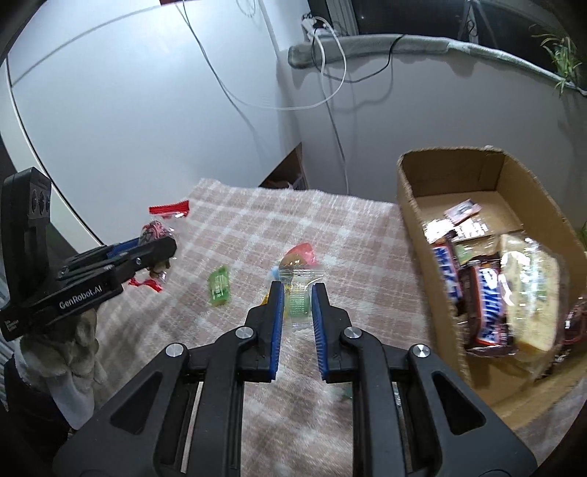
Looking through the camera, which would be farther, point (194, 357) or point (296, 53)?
point (296, 53)

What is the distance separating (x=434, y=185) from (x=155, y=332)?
1.192 feet

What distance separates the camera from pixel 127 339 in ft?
0.65

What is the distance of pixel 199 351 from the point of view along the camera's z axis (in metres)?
0.07

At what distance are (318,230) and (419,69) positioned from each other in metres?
0.48

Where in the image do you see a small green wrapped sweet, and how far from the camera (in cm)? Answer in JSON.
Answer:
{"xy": [219, 285], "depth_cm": 22.7}

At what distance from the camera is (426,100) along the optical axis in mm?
415

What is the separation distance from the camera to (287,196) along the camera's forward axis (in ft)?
0.98

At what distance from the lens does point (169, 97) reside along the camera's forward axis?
1.004ft

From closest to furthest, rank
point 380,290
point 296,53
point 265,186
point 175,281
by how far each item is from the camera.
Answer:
point 380,290
point 175,281
point 296,53
point 265,186

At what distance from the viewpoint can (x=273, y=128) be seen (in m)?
0.58

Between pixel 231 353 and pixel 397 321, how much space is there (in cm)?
14.4

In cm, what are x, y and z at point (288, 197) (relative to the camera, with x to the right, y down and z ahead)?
(-0.8, -4.5, 29.7)

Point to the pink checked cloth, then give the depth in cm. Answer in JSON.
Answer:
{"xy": [235, 227], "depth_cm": 28.8}

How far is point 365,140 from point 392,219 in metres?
0.45

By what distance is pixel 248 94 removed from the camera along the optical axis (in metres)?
0.47

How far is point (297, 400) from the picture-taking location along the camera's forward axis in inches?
5.38

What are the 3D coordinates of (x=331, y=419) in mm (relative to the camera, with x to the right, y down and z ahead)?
(27, 136, 120)

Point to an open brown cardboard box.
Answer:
(414, 233)

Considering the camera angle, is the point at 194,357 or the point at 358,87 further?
the point at 358,87
